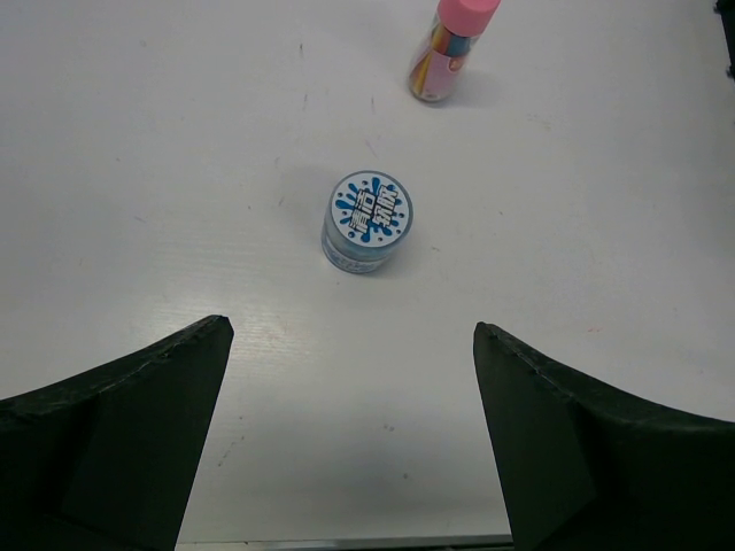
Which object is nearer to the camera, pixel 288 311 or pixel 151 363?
pixel 151 363

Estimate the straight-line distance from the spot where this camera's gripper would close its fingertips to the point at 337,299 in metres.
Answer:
0.235

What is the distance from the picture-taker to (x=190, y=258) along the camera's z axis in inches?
14.57

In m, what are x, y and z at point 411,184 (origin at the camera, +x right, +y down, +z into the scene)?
(0.041, -0.089, 0.418)

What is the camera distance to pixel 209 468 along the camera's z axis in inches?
13.36

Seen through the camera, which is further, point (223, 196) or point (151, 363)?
point (223, 196)

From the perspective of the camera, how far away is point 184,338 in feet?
0.394

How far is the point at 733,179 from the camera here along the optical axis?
48.5cm

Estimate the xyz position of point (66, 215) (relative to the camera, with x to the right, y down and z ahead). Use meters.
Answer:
(-0.244, -0.052, 0.361)

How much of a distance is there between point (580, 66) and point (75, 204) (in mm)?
513

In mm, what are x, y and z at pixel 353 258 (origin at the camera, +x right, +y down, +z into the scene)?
(-11, -16, 350)

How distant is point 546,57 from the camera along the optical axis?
47.8 centimetres

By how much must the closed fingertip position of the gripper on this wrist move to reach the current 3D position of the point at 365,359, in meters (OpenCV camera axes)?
(0.005, 0.050, 0.227)

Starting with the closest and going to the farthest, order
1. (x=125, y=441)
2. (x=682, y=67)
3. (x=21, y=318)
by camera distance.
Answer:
(x=125, y=441)
(x=21, y=318)
(x=682, y=67)

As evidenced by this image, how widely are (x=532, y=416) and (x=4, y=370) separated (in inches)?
15.18

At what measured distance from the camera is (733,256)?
463 mm

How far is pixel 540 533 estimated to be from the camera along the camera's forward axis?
0.092 m

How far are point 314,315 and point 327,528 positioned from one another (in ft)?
0.544

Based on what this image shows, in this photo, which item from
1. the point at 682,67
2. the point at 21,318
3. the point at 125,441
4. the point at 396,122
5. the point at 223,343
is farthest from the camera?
the point at 682,67

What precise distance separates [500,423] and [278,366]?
269 millimetres

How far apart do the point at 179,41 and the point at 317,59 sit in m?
0.126

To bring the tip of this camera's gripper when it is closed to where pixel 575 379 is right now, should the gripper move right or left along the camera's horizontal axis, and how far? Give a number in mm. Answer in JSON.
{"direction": "right", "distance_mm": 50}

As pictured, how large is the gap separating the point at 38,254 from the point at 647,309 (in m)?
0.538

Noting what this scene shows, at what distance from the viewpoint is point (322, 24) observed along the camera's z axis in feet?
1.443

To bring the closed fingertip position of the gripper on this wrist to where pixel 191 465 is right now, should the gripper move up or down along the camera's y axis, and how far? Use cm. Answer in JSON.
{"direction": "down", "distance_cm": 3.3}

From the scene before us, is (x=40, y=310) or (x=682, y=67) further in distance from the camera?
(x=682, y=67)

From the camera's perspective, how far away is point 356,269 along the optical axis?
37.7cm
